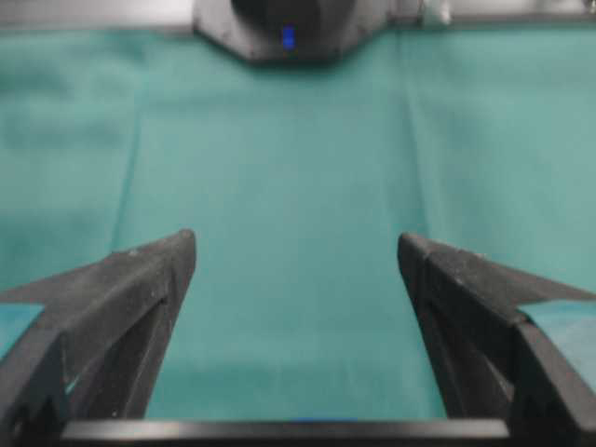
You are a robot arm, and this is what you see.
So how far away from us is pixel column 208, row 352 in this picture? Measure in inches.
About 15.2 inches from the camera.

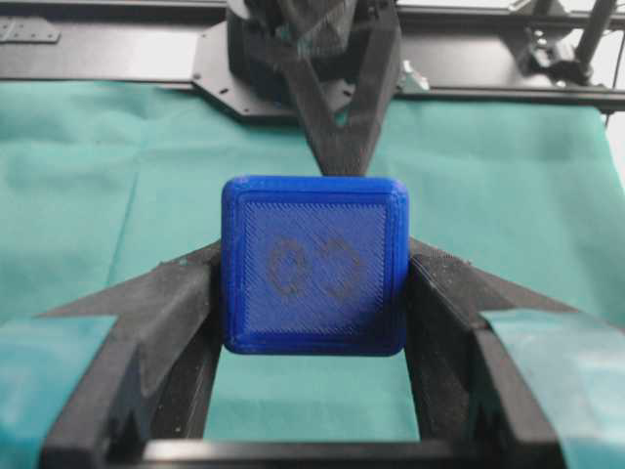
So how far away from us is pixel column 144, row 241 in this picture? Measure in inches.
About 20.4 inches from the camera.

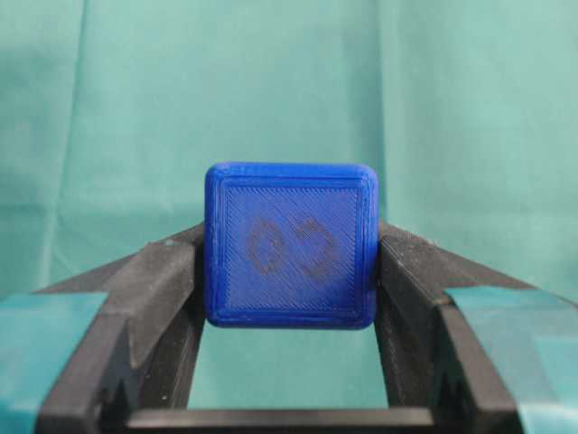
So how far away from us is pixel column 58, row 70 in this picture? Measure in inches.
About 17.3 inches from the camera.

